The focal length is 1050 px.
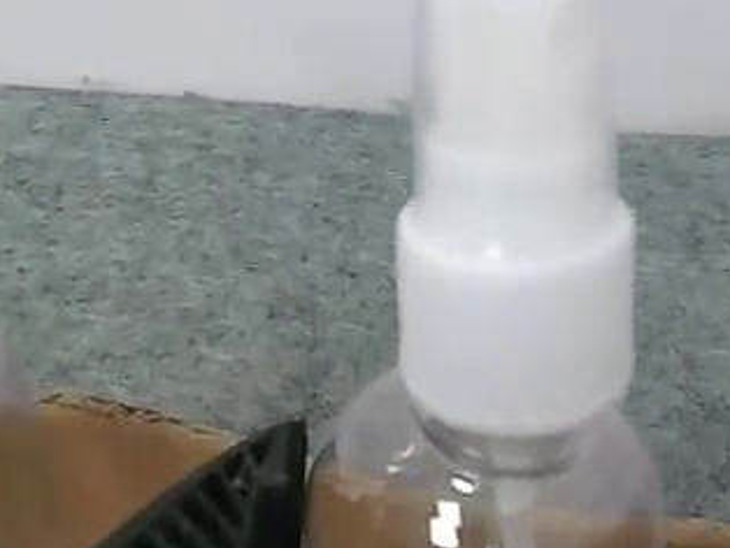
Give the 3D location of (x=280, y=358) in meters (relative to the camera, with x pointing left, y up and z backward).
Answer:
(0.028, -0.028, -0.351)

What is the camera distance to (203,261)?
0.386 m

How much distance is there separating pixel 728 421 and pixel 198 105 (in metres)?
0.254

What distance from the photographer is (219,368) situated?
0.348 meters

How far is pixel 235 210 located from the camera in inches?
16.04

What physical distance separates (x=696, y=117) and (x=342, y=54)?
0.147m

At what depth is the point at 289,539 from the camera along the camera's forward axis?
11.9 centimetres

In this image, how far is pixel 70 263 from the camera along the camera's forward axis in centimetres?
38.5

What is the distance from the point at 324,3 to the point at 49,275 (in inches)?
5.78

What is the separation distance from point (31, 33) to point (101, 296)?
136mm

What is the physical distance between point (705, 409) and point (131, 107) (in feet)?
0.878

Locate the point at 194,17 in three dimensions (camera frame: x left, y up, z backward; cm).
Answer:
(6.9, 10.4, -42.6)

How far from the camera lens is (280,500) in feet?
0.381

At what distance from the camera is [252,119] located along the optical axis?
44.6 centimetres

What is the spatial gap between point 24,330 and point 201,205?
0.275 ft

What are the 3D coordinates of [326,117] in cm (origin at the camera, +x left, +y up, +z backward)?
(1.6, 6.7, -44.7)

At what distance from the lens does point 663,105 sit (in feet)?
1.379

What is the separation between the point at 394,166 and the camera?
42.7cm
